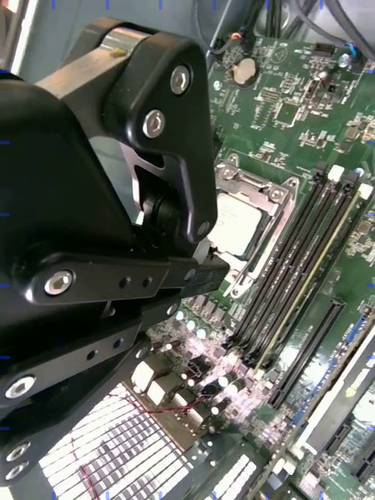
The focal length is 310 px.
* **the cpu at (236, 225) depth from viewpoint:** 0.243 metres
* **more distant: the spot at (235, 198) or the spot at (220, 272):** the spot at (235, 198)
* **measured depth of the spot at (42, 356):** 0.066 metres
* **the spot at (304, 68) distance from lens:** 0.226 metres
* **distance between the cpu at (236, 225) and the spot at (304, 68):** 0.125 metres
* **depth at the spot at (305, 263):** 0.216 metres
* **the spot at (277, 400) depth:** 0.216 metres
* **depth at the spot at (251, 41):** 0.246 metres
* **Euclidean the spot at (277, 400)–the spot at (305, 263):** 0.098 metres
